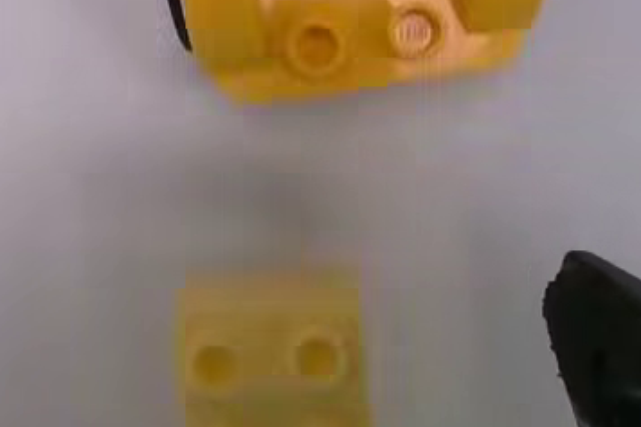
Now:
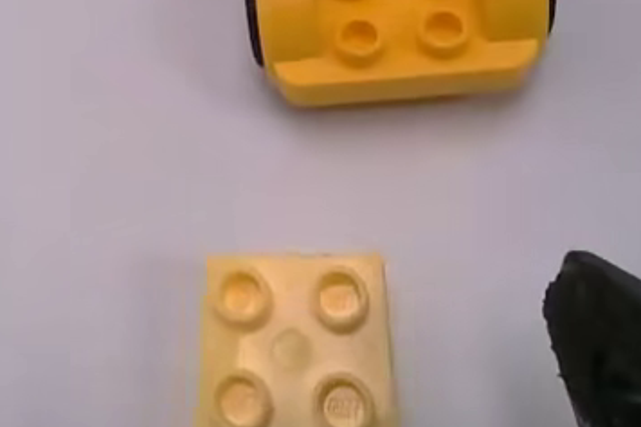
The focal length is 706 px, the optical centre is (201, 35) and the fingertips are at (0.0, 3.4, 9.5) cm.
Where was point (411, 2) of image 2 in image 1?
out of view
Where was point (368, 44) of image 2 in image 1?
[325, 56]
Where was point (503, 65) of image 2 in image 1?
[485, 57]
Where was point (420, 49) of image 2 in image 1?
[388, 51]
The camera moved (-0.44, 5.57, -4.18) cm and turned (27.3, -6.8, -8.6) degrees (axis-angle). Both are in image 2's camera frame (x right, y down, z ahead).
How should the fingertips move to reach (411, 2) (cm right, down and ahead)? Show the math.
Same point in image 1: out of view, so can't triangulate
Depth ≈ 14.2 cm
Right of the camera = (x - centre x) · depth / focal length = (411 - 201) · 14.2 / 706 = 4.2 cm
Down from the camera = (y - centre y) · depth / focal length = (2 - 35) · 14.2 / 706 = -0.7 cm
Offset = (right, down, depth) - fingertips = (4.2, -0.7, 14.2) - (0.0, 3.4, 9.5) = (4.2, -4.1, 4.7) cm
Between the fingers? no
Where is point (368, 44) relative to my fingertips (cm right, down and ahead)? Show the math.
Same point in image 1: (325, 56)
Lens distortion: small
Without the rotation = (325, 56) rotated by (-27.3, 6.8, 8.6) degrees = (407, 463)
Parallax in y = 463 - 44 = 419 px
Pixels from centre = 463 - 35 = 428 px
Depth = (focal length · move down - pixels from centre · move ahead) / parallax = (706 · 5.57 - 428 · (-4.18)) / 419 = (3932.42 - (-1789.04)) / 419 = 5721.46 / 419 = 13.7 cm
Right of the camera = (x - centre x) · depth / focal length = (368 - 201) · 13.7 / 706 = 3.2 cm
Down from the camera = (y - centre y) · depth / focal length = (44 - 35) · 13.7 / 706 = 0.2 cm
Offset = (right, down, depth) - fingertips = (3.2, 0.2, 13.7) - (0.0, 3.4, 9.5) = (3.2, -3.2, 4.2) cm
Between the fingers? no
